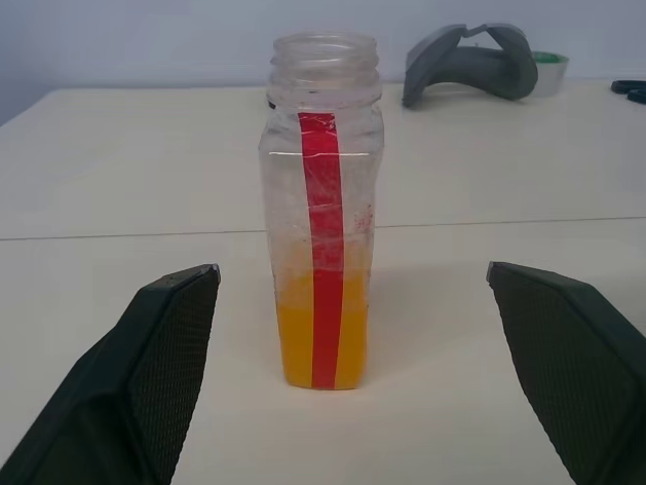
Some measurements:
(1) Which object has the greater depth, the spot at pixel <529, 90> or the spot at pixel <564, 396>?
Solution: spot at pixel <529, 90>
(2) What's the distance from my viewpoint to the spot at pixel <502, 54> in cm? Round it.
Solution: 53
(3) what is distance of the spot at pixel <622, 330> to the camera
Use cm. Round it.
Solution: 6
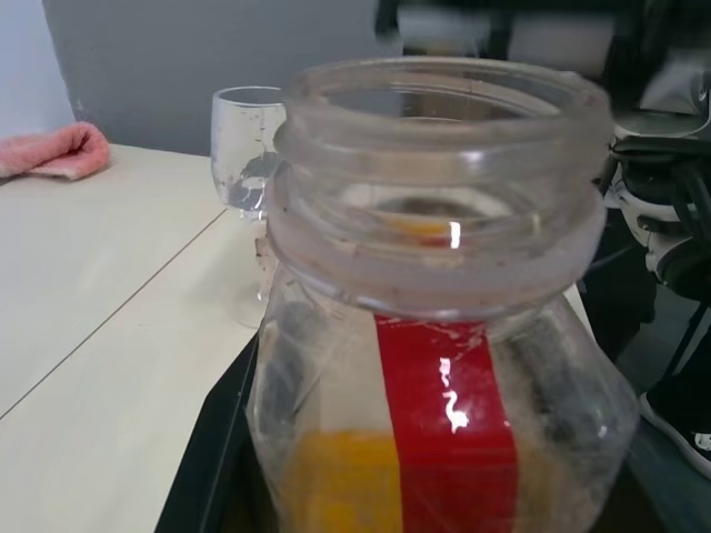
(4) Which object has the greater depth, the spot at pixel <47, 183> or the spot at pixel <56, 385>?
Solution: spot at pixel <47, 183>
(5) What's the distance from my viewpoint to the spot at pixel <169, 251> in cm? Round it.
Solution: 44
(6) what is distance of the spot at pixel <220, 310> to the camera
Use cm. Round it.
Solution: 37
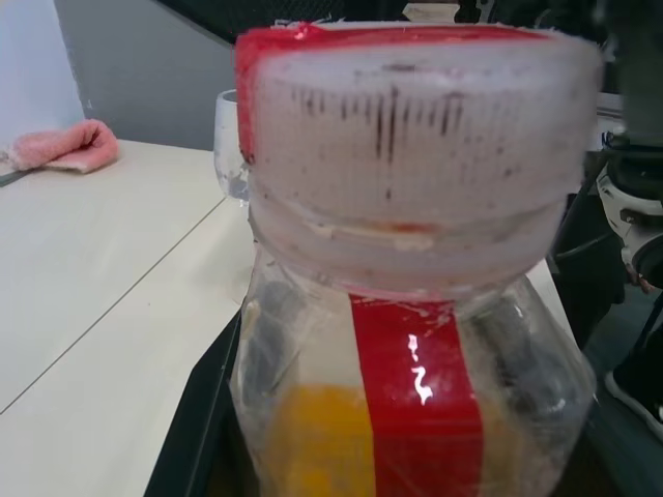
(7) Which object has the greater depth, the spot at pixel <644, 270> or the spot at pixel <465, 110>?
Solution: spot at pixel <644, 270>
(8) What's the distance from my viewpoint to the spot at pixel <59, 53> in cm? Round it.
Solution: 72
(9) what is distance of the spot at pixel <217, 344> to the camera
Use cm. Round it.
Solution: 7
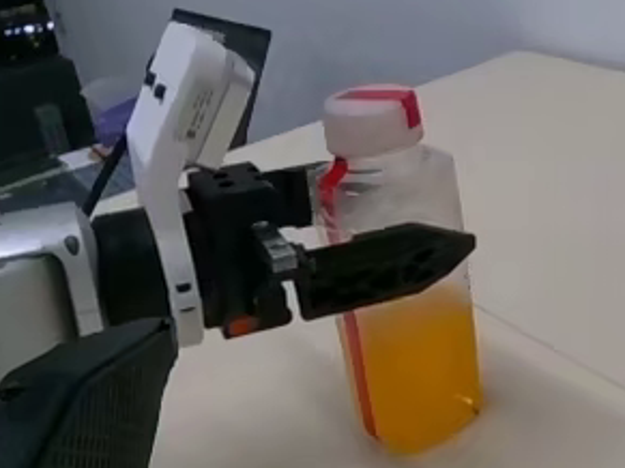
(10) Which object has the greater depth, the spot at pixel <574, 348> or the spot at pixel <35, 245>?
Solution: spot at pixel <574, 348>
(11) What's the distance from my viewpoint to the spot at pixel <26, 346> in cm? Round it.
Solution: 30
(12) what is distance of the spot at pixel <54, 301> to the camera
Use cm. Round it.
Solution: 30
